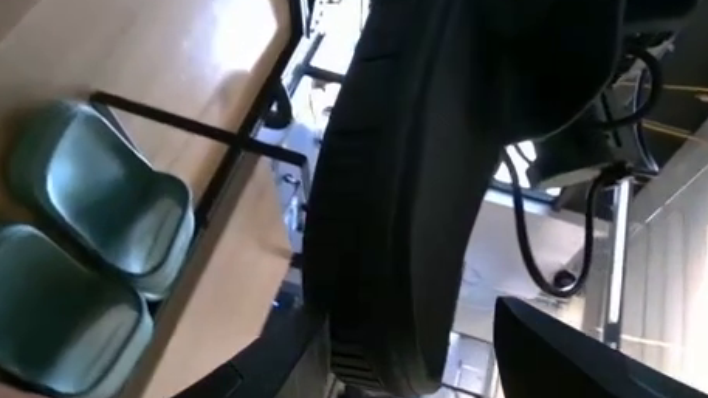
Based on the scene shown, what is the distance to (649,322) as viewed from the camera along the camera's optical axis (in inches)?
144.65

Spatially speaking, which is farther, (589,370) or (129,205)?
(129,205)

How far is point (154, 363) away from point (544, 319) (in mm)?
265

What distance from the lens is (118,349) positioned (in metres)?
0.44

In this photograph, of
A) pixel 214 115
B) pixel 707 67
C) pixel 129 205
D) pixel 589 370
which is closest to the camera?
pixel 589 370

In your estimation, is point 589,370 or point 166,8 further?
point 166,8

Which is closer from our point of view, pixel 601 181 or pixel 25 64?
pixel 25 64

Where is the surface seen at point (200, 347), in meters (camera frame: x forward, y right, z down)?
(0.357, -0.110, 0.107)

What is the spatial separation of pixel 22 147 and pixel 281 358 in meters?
0.33

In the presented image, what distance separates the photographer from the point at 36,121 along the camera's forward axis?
0.34 m

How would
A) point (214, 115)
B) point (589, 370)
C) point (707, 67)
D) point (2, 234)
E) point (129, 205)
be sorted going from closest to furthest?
point (589, 370) < point (2, 234) < point (129, 205) < point (214, 115) < point (707, 67)

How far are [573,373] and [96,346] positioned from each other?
1.497 ft

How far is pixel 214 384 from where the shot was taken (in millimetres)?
66

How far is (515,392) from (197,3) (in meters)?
0.52

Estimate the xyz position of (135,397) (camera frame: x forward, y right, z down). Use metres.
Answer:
(0.278, -0.123, 0.112)

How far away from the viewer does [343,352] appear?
0.387 ft

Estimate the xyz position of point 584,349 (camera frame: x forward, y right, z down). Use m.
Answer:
(0.075, 0.036, 0.023)

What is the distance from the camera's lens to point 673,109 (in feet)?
13.47

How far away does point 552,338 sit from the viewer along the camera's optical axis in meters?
0.08

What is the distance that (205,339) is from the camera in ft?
1.19

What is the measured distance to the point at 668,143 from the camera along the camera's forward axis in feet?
13.92

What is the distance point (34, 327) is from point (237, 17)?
40.1cm

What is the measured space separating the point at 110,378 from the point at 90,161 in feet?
0.61
